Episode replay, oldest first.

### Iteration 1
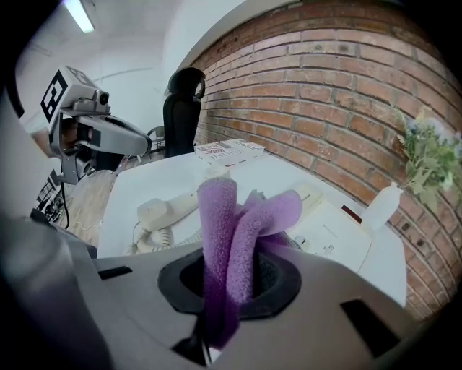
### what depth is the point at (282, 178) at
~31.7 cm

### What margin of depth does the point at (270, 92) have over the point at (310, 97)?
~10.1 cm


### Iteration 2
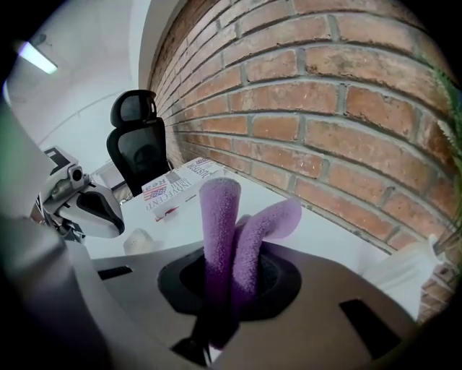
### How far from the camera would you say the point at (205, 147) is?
~45.3 cm

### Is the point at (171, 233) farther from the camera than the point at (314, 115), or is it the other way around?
The point at (171, 233)

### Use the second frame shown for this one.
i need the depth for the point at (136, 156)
~43.2 cm

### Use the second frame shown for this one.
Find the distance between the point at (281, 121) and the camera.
~18.0 cm

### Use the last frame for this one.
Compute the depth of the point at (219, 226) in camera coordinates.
~7.8 cm

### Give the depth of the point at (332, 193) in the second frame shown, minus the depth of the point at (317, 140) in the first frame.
-13.7 cm

